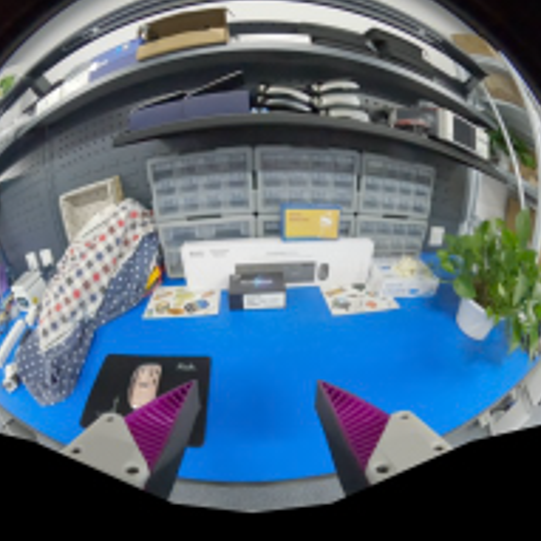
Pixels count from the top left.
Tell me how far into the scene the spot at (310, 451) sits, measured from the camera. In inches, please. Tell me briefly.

The spot at (310, 451) has a depth from the camera of 12.1 inches.

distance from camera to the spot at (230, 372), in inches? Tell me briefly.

Measured from the camera, the spot at (230, 372) is 17.9 inches away.

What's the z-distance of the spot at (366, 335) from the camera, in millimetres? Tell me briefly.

The distance from the camera to the spot at (366, 335) is 537 millimetres.

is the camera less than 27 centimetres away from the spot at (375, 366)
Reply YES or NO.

NO

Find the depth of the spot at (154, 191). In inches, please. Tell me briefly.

The distance between the lens and the spot at (154, 191) is 24.2 inches.

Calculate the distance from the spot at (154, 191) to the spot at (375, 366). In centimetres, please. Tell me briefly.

A string stretched from the spot at (154, 191) to the spot at (375, 366) would measure 70.5 centimetres.

